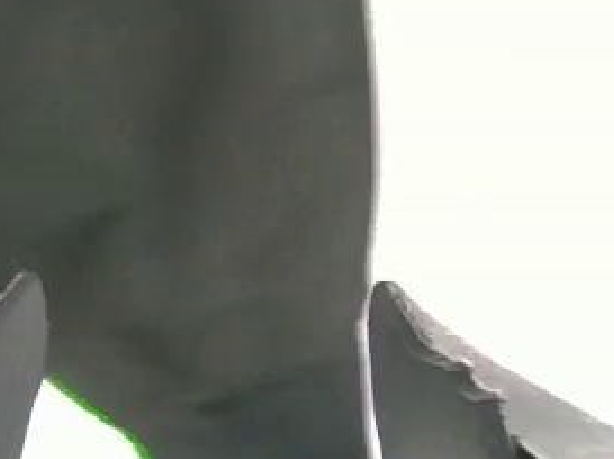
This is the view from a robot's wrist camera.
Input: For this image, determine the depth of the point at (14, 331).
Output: Depth: 13.0 cm.
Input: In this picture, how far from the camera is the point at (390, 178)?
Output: Estimated at 26.7 cm.
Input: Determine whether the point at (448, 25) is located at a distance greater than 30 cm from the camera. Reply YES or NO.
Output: NO
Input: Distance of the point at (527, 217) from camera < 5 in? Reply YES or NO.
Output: NO
